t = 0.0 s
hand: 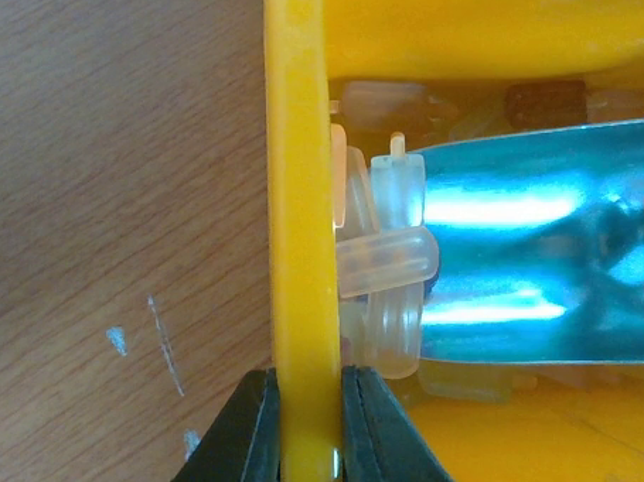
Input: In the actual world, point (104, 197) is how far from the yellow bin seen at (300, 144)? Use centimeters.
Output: 8.6 cm.
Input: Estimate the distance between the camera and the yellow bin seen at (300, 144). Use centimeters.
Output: 9.1 cm.
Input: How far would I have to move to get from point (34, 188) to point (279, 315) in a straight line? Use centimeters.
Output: 9.8 cm.
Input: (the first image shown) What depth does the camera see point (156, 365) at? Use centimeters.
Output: 15.6 cm.
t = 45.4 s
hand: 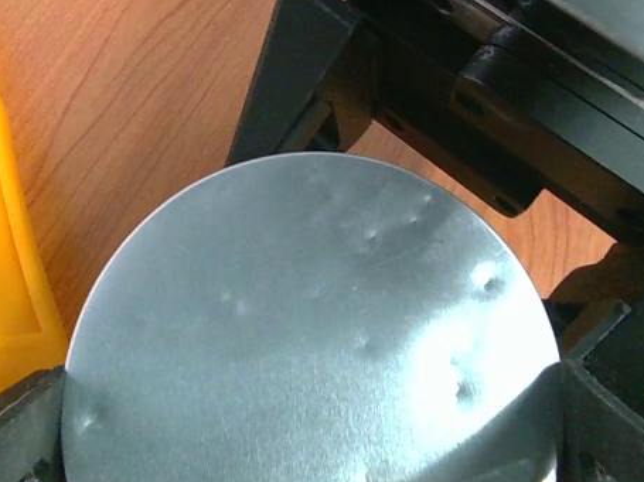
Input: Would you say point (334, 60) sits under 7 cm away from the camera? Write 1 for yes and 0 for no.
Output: 0
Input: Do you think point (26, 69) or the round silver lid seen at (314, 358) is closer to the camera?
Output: The round silver lid seen at (314, 358).
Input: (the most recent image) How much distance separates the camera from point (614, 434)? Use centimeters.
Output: 7.6 cm.
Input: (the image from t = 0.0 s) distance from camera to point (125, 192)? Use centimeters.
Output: 15.5 cm.
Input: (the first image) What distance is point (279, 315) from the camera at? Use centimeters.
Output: 8.9 cm.
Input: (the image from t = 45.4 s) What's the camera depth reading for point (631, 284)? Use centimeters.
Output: 10.4 cm.
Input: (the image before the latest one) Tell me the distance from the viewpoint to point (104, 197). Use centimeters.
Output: 15.4 cm.
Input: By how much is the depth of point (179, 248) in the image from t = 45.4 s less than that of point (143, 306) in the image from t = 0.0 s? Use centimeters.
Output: 5.4 cm.
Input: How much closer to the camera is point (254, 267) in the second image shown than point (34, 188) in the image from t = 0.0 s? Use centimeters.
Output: 4.9 cm.
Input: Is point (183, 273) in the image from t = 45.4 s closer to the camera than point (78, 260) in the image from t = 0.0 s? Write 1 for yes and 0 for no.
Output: 1
